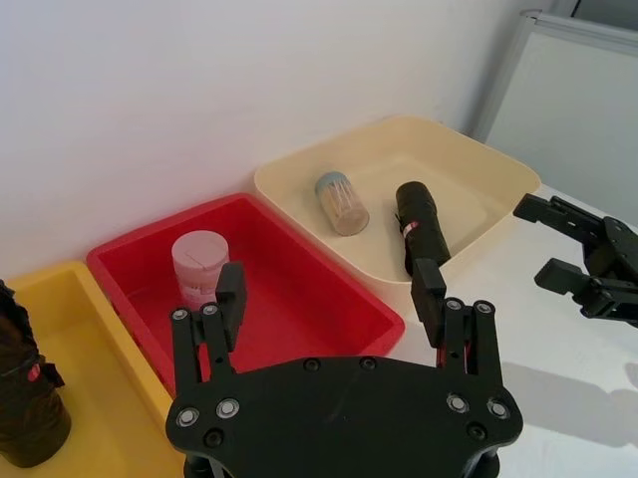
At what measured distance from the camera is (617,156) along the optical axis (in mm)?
754

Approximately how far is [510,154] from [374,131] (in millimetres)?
426

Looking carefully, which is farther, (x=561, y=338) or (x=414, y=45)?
(x=414, y=45)

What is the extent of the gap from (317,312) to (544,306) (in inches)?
11.54

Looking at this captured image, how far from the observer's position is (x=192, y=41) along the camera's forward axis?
340 millimetres

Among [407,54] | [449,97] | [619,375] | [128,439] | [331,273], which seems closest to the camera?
[128,439]

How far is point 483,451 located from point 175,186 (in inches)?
15.03

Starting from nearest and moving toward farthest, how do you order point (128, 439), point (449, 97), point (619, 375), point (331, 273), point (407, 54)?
1. point (128, 439)
2. point (331, 273)
3. point (619, 375)
4. point (407, 54)
5. point (449, 97)

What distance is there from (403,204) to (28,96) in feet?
1.394

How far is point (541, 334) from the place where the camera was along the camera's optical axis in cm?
45.2

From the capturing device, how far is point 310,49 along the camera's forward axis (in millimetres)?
444

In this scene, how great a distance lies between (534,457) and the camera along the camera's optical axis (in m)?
0.346

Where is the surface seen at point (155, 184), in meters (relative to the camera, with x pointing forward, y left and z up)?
(0.391, 0.163, 0.056)

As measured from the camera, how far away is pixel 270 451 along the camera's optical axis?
0.098m

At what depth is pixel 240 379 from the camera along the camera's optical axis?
11.7cm

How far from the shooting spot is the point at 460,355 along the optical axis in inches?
5.45

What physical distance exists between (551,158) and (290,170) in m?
0.615

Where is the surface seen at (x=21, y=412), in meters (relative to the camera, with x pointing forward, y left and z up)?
(0.246, 0.188, -0.109)

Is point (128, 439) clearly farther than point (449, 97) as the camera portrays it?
No

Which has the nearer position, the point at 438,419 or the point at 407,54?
the point at 438,419

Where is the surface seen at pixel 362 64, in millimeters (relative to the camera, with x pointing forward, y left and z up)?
(522, -59, 236)

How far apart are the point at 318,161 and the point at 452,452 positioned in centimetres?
49.9

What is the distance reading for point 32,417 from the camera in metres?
0.255
